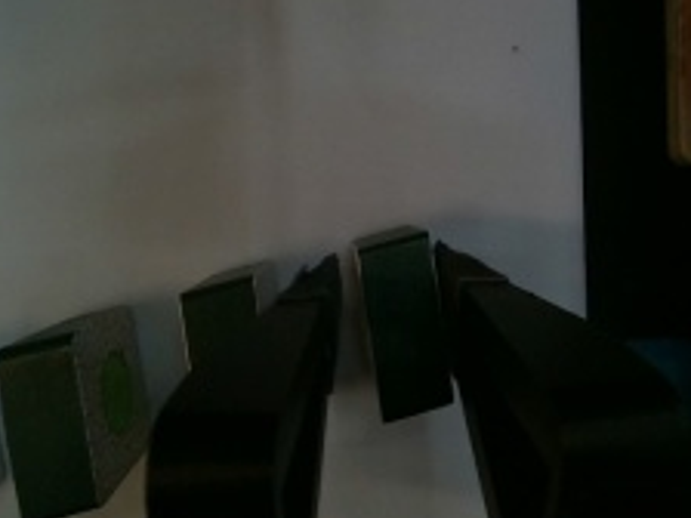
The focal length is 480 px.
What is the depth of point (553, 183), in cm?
16.7
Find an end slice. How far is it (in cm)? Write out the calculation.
Pixel: (396, 349)
Edges: (367, 329), (440, 318)
Apparent span = √((440 - 367)² + (329 - 318)²) = 74 px
True span ≈ 1.9 cm
Distance from the camera = focal length · true span / apparent span = 480 · 1.9 / 74 = 12.3 cm
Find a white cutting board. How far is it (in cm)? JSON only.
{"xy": [276, 10], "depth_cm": 16.3}
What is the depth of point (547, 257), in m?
0.167
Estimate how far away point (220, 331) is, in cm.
13.2
